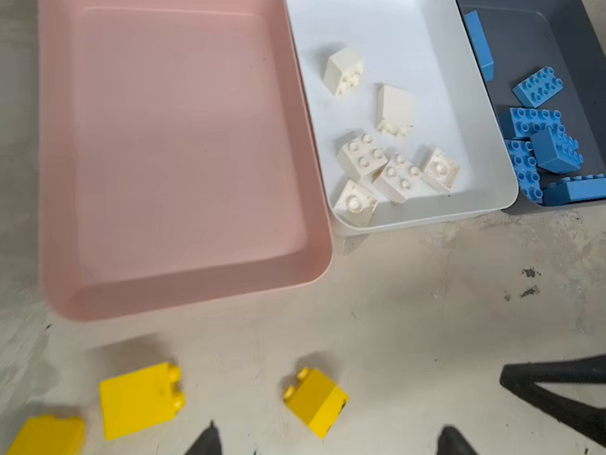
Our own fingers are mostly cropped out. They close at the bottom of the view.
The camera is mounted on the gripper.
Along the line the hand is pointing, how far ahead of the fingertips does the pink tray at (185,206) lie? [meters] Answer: 0.211
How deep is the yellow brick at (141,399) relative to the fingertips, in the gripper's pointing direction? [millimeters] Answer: 99
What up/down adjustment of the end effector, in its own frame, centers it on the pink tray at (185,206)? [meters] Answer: down: 0.028
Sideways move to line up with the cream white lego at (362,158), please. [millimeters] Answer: right: 33
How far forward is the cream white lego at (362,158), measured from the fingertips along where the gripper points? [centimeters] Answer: 25.6
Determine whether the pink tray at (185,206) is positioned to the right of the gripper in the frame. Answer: no
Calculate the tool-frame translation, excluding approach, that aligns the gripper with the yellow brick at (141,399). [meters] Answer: left: 0.112; down: 0.099
